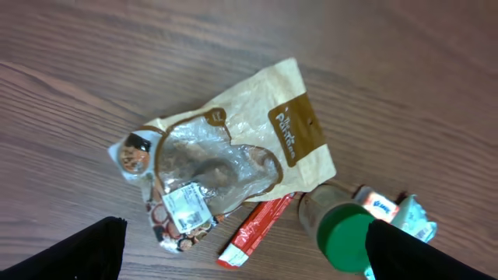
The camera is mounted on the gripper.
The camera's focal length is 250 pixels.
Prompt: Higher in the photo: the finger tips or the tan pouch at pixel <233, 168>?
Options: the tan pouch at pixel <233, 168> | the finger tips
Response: the tan pouch at pixel <233, 168>

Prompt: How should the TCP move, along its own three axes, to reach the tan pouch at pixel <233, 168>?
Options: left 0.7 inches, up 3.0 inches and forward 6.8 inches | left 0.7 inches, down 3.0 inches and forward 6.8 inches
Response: left 0.7 inches, down 3.0 inches and forward 6.8 inches

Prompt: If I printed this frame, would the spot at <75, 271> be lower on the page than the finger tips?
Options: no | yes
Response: yes

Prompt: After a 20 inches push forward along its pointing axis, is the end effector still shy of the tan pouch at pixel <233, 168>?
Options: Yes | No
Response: No

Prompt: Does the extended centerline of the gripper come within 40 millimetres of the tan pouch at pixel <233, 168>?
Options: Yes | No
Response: No

